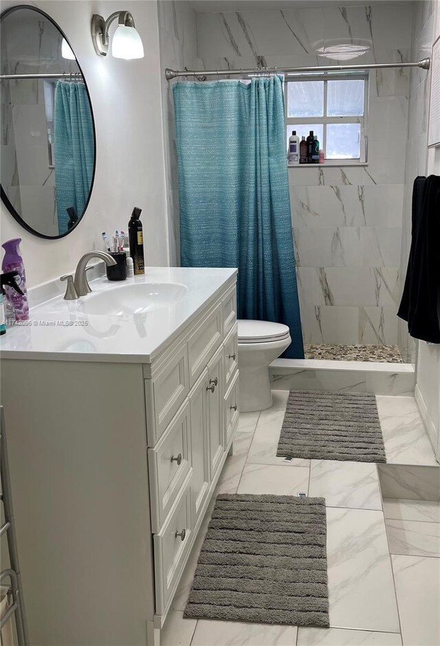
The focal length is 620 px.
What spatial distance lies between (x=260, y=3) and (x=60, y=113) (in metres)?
2.31

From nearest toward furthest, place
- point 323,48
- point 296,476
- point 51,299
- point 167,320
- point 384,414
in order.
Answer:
point 167,320 → point 51,299 → point 296,476 → point 384,414 → point 323,48

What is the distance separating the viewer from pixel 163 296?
228 cm

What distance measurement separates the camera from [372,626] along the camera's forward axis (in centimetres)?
179

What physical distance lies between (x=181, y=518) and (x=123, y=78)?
1.96m

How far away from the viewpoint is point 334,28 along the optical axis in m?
3.97

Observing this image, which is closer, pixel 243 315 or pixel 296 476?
pixel 296 476

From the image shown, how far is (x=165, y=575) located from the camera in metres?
1.63

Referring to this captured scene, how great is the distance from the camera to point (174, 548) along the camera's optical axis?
5.67ft

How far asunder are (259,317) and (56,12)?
2077 millimetres

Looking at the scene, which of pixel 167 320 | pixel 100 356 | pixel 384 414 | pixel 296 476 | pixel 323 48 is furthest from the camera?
pixel 323 48

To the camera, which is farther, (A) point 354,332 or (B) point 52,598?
(A) point 354,332

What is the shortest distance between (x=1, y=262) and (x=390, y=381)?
7.86 feet

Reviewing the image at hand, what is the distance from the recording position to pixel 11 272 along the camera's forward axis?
5.37 feet

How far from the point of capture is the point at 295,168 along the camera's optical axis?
4.20m

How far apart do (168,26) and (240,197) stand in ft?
3.32

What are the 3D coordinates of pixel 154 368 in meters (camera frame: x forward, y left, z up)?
(1.48, 0.16, -0.11)

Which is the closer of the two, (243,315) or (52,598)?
(52,598)

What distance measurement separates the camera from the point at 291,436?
3027 millimetres

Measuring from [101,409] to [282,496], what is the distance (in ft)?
4.03

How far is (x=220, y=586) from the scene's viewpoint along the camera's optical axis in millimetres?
1956

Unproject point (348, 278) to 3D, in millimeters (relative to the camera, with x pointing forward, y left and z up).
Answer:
(4316, -893, 309)

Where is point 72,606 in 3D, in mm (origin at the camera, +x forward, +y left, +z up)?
(1608, 383, -736)
